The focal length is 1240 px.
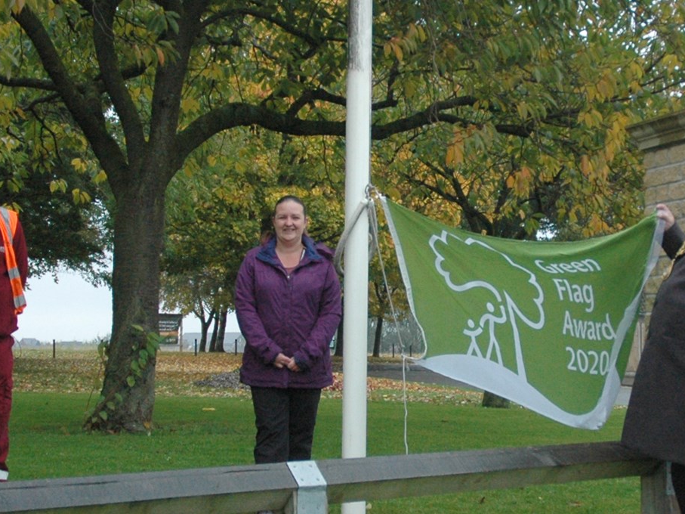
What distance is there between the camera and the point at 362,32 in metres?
5.52

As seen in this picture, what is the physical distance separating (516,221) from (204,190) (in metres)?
6.33

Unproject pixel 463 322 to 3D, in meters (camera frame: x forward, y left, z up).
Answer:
(5.19, -0.51, -0.28)

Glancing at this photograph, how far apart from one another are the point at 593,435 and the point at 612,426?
1.00 m

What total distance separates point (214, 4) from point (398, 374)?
27.3 metres

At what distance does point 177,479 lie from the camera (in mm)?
4178

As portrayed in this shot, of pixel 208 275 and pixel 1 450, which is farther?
pixel 208 275

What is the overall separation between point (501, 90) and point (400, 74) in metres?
1.30

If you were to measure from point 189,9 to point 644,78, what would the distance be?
477 cm

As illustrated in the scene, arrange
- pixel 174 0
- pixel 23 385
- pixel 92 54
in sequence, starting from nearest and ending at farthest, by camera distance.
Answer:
pixel 174 0, pixel 92 54, pixel 23 385

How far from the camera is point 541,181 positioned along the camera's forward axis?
1372cm

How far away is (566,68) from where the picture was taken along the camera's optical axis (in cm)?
1057

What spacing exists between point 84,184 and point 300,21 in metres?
18.1

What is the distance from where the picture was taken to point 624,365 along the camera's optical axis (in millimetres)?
5525

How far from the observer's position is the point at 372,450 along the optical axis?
35.3ft

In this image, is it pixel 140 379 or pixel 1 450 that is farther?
pixel 140 379

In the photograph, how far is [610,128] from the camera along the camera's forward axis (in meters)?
10.9

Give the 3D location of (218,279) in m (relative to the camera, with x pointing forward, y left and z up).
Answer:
(47.20, 4.64, -0.84)

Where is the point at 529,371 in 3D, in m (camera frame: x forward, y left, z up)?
(5.30, -0.81, -0.49)

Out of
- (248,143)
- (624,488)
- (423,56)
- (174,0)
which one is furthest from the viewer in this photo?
(248,143)

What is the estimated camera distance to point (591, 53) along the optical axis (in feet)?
34.0

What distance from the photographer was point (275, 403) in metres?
6.04

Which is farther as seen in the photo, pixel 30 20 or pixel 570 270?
pixel 30 20
